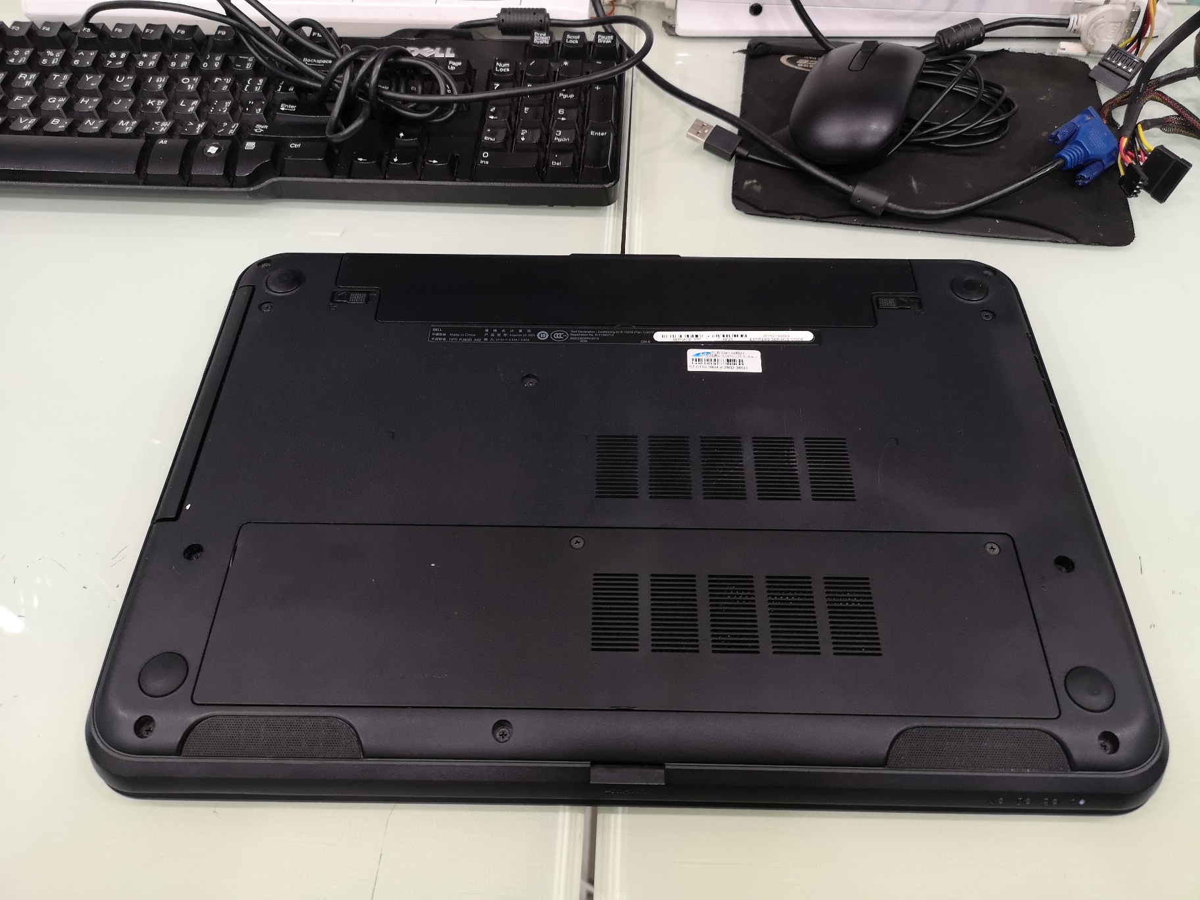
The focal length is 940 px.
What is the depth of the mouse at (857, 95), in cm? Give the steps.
Endpoints: (872, 40), (827, 165)
Physical size: about 7.5 cm
Size in the image = sqrt((872 - 827)^2 + (165 - 40)^2) = 133 px
Depth = focal length * physical size / size in the image = 940 * 7.5 / 133 = 53.0 cm
